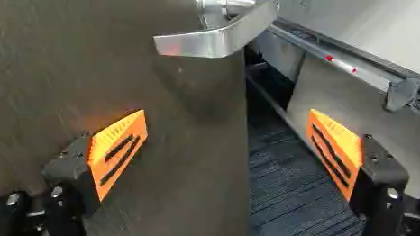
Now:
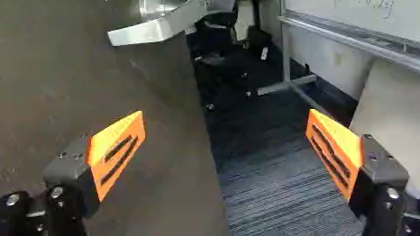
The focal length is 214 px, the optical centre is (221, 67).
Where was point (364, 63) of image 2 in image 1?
[300, 54]
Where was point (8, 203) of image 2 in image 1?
on the gripper
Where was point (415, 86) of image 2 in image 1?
[331, 73]
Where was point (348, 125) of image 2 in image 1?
[286, 107]
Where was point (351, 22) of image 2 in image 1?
[283, 15]
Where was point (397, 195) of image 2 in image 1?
on the gripper
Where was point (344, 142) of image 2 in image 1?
on the gripper
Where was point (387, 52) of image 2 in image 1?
[304, 43]
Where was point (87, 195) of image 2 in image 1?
on the gripper
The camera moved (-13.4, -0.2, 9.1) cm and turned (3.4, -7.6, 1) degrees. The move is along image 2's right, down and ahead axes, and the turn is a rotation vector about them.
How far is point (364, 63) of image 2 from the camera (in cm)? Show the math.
In image 1: (300, 54)
Lens distortion: small
Corrected for the turn = (300, 54) rotated by (-3.4, 7.6, -1) degrees = (334, 65)
Disparity in x = 334 − 364 = -30 px
Pixels from centre = 334 − 221 = 113 px
Depth = (focal length × move right − pixels from centre × move ahead) / disparity = (214 × (-13.4) − 113 × 9.1) / (-30) = (-2867.6 − 1028.3) / (-30) = -3895.9 / (-30) = 129.9 cm
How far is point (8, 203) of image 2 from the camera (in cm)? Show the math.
In image 1: it moves with the camera, so can't triangulate
Depth ≈ 9.6 cm
